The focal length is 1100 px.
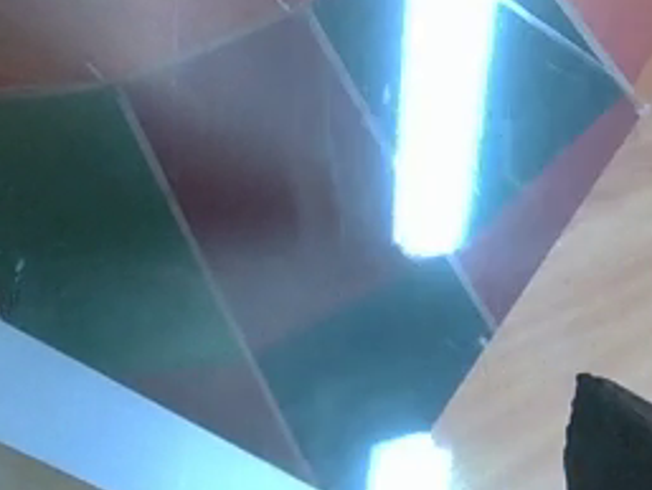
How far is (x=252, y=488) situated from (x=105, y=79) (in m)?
0.08

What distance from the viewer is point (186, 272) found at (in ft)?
0.54

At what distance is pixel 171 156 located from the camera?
0.514 feet

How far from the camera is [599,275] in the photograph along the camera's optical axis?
0.23 metres

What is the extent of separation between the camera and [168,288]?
0.17 m

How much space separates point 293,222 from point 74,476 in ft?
0.17

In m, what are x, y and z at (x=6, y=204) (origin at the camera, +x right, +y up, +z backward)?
(-0.043, 0.005, -0.146)

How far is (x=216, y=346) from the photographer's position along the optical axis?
174 mm

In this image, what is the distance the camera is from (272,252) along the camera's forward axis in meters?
0.17

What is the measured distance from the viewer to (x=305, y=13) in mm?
160

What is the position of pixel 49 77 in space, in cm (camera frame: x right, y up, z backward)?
(-3.7, 2.2, -14.2)

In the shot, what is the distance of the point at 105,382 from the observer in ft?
0.54

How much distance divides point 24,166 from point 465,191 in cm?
7.9

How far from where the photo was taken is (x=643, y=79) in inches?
8.09

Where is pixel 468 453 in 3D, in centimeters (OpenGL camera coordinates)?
(2.8, -4.2, -22.1)

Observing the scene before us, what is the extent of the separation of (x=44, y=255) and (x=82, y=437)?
0.03 metres
